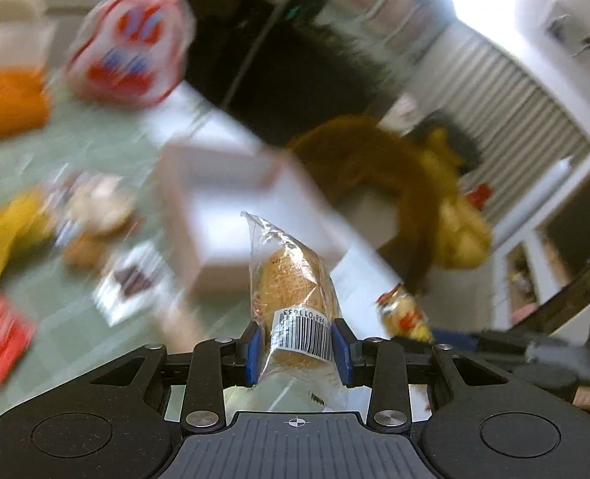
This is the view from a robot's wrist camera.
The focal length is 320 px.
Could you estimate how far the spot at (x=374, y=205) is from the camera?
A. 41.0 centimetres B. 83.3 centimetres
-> B
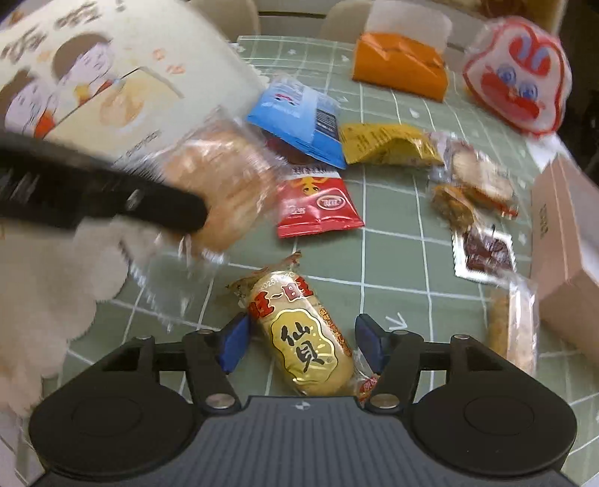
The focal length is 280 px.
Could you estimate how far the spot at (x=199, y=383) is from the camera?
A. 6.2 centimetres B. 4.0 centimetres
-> A
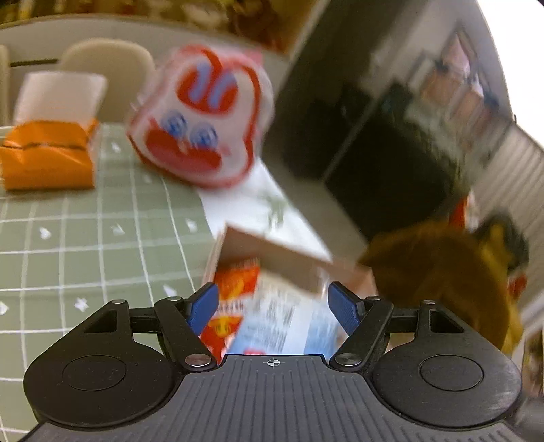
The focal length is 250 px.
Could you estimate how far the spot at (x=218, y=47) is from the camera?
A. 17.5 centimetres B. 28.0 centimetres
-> B
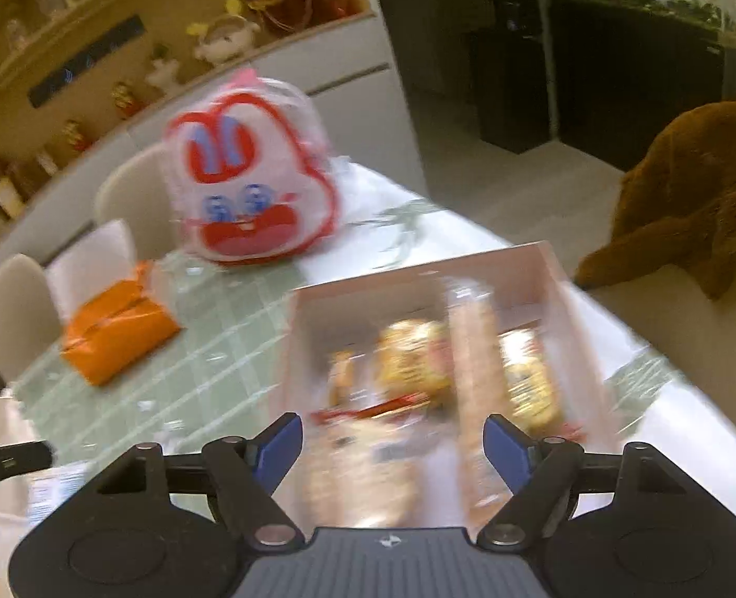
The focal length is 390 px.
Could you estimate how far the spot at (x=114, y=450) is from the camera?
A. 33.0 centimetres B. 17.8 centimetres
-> A
